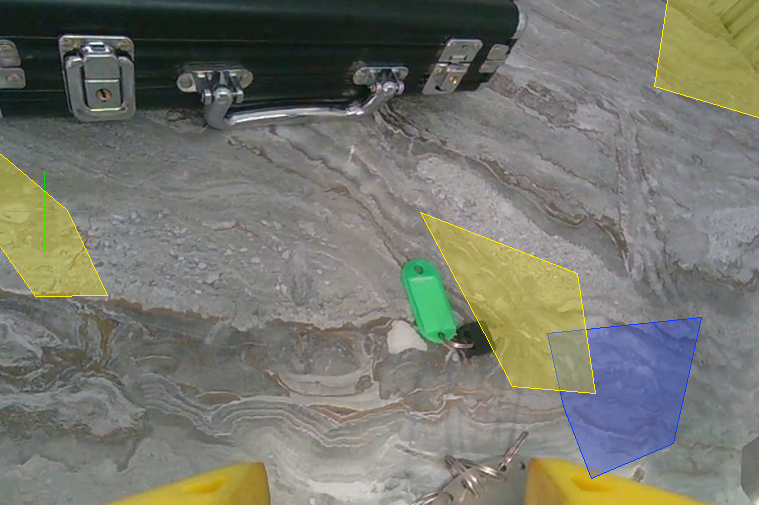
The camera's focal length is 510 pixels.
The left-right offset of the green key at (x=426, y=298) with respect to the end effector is 1.7 cm to the right.
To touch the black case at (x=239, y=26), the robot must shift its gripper 6.9 cm to the left, 8.5 cm up and 18.4 cm forward.
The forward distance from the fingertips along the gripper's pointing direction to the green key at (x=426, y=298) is 17.3 cm.
